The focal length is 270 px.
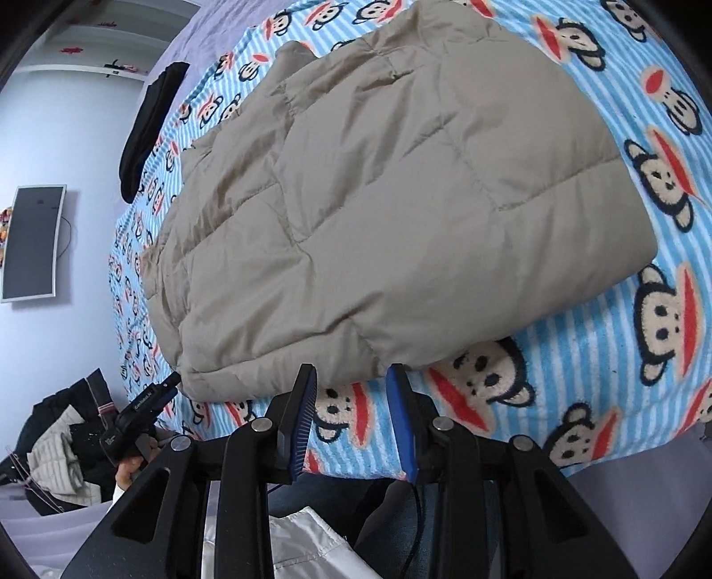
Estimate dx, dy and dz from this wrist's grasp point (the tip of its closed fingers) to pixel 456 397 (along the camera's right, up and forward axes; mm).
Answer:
(71, -27, 40)

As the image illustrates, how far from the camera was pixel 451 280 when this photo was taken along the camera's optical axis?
10.8 centimetres

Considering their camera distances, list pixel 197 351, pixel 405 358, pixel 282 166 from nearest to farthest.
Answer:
pixel 405 358 < pixel 282 166 < pixel 197 351

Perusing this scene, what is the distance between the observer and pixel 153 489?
0.163 feet

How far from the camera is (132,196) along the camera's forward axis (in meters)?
0.584

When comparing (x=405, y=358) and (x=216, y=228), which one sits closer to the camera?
(x=405, y=358)

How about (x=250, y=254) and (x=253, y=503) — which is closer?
(x=253, y=503)

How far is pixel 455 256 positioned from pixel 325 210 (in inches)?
3.23

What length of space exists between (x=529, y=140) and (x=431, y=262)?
70 mm

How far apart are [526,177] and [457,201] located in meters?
0.032

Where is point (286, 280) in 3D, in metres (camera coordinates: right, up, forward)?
(-0.040, 0.015, 0.169)

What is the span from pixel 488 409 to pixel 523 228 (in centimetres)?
12.4

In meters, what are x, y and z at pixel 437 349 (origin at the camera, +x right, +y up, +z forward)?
(0.042, -0.022, 0.126)

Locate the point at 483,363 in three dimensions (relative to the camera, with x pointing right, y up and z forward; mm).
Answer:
(85, -37, 158)

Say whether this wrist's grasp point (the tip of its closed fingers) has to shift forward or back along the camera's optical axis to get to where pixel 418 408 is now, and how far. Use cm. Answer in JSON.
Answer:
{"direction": "back", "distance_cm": 4.2}

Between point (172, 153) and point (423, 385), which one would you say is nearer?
point (423, 385)

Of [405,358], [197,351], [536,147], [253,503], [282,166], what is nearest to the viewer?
[253,503]

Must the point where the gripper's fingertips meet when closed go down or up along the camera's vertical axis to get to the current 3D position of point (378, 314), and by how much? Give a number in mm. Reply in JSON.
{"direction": "up", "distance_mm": 32}

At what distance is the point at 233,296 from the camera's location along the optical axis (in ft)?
0.633

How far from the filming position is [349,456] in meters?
0.218

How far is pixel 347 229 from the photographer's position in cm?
14.4

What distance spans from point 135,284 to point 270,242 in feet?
2.158

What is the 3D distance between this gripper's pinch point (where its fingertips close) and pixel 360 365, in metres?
0.023

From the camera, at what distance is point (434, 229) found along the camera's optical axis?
10.9 cm

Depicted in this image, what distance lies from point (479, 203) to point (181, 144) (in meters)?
0.571

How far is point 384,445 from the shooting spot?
0.200m

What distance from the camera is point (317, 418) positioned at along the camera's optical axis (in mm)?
230
